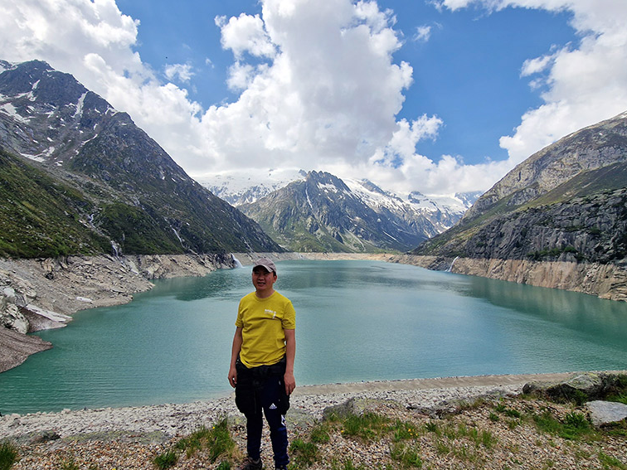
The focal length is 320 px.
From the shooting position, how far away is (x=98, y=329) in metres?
36.6

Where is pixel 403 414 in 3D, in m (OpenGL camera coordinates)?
(3.19, -6.49, -11.97)

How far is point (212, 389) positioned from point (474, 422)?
18664 mm

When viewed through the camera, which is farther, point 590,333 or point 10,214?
point 10,214

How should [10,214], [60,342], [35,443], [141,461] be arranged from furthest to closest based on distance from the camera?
[10,214] > [60,342] > [35,443] > [141,461]

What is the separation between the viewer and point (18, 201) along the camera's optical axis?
69.5 meters

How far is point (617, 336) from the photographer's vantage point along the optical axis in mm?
45299

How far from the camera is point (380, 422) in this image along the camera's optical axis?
409 inches

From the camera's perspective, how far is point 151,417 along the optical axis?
1574cm

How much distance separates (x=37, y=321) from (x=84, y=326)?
4.86m

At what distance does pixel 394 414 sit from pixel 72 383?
2353 centimetres

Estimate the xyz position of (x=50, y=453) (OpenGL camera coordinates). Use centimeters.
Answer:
(-640, -530, -742)

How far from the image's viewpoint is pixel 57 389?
21.3 meters

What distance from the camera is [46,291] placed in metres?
42.3

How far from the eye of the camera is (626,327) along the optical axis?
51.2m

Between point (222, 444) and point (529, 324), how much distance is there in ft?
187

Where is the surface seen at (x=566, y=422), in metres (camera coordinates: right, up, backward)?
(8.28, -6.18, -11.26)

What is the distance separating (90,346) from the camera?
100.0 feet

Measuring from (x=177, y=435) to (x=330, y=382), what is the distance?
1885 cm

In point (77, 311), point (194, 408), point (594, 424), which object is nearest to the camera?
point (594, 424)

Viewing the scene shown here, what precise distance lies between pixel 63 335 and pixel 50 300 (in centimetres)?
1124

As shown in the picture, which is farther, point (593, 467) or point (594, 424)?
point (594, 424)
